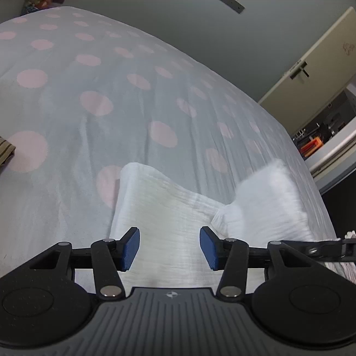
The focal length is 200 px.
(1) Checking: how far is the garment at (167, 208) from the open door at (326, 71) (inches)?
Solution: 89.2 inches
(2) distance from camera to the open door at (326, 71) (inches)?
Solution: Maybe 57.8 inches.
(3) what depth is the spot at (208, 56) at
I need it in inches.
Solution: It's roughly 62.4 inches from the lens.
(4) Need depth of the garment at (167, 208) from the camera. I need it in inches.
Solution: It's roughly 12.1 inches from the lens.
(5) Is the spot at (255, 109) farther from the camera than the spot at (83, 228)? Answer yes or no.
Solution: yes
(6) Please compute the straight-line distance between the spot at (82, 198) and the spot at (15, 100). I need it in inches.
Solution: ~8.8 inches
(7) Tell me the distance between the spot at (244, 59) and the spot at (83, 228). I need it in inches.
Solution: It's about 75.9 inches.
